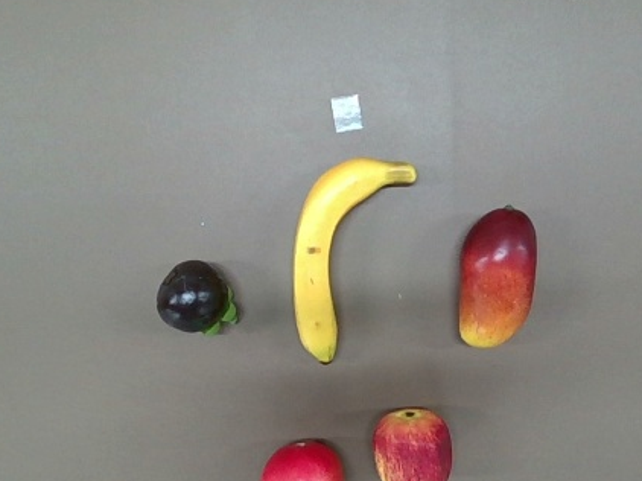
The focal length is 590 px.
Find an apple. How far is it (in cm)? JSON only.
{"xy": [411, 439], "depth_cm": 50.5}
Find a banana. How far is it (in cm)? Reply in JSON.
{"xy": [350, 181], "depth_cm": 49.4}
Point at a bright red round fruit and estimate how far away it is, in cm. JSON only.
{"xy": [303, 478], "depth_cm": 50.9}
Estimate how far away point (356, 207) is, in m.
0.527
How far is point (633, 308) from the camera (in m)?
0.532
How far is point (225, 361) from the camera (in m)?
0.557
